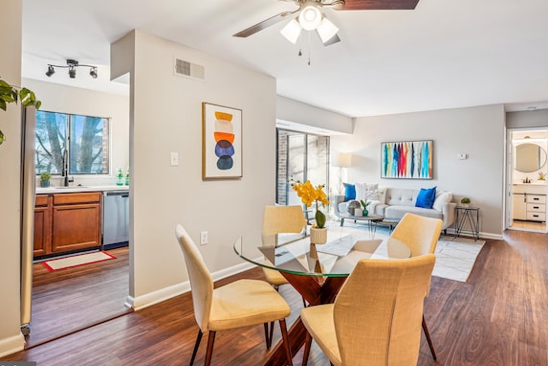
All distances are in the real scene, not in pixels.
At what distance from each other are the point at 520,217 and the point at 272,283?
300 inches

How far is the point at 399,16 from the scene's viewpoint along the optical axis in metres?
2.36

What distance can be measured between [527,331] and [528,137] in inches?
265

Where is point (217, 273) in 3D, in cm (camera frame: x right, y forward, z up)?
(-61, 335, -97)

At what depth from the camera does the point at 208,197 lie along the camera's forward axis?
3.26 meters

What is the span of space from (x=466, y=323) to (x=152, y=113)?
3.14 meters

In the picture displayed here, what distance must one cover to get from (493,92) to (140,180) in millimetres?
5041

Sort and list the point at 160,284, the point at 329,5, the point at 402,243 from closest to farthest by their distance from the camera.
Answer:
the point at 329,5, the point at 402,243, the point at 160,284

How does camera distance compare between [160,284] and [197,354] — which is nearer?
[197,354]

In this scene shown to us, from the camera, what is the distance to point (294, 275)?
1762 mm

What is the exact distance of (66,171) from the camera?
458 cm

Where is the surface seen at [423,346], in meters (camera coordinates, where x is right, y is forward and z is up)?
(1.03, 2.15, -1.13)

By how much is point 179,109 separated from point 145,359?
6.75 feet

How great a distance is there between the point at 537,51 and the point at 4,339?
4942 millimetres

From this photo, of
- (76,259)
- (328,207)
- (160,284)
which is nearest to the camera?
(160,284)

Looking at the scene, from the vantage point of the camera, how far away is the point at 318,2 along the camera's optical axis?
1.81 metres

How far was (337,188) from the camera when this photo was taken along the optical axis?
747 centimetres

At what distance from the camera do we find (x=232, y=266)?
3518 mm

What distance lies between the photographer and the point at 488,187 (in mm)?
5576

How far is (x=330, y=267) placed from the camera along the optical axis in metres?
1.68

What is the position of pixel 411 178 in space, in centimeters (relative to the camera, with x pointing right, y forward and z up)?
(287, 641, 9)

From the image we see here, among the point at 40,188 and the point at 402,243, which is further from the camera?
the point at 40,188

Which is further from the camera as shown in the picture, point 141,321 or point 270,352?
point 141,321
